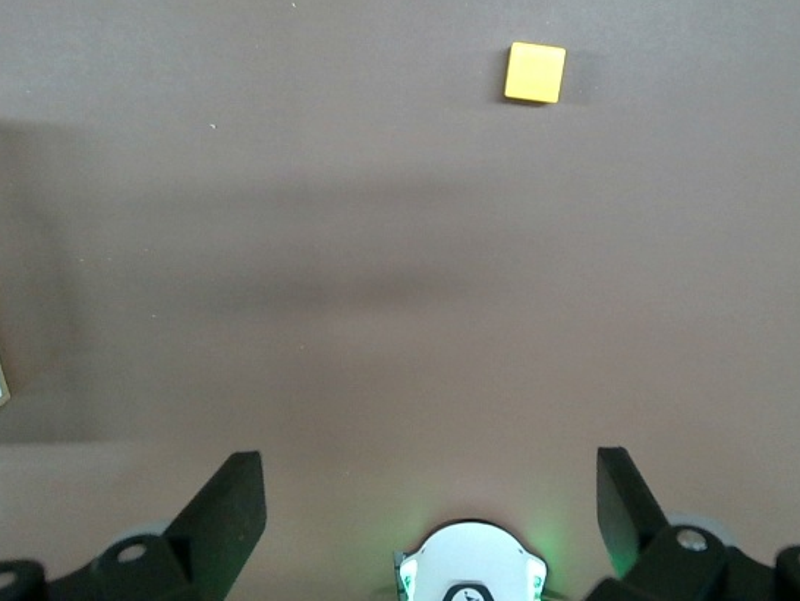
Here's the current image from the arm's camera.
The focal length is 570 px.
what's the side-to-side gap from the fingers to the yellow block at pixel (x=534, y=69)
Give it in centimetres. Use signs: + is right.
7.6

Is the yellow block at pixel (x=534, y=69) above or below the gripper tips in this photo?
above

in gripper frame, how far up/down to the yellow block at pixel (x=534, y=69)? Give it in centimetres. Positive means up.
18.6

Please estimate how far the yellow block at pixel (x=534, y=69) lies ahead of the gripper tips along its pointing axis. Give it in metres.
0.391

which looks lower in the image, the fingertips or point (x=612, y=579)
point (x=612, y=579)

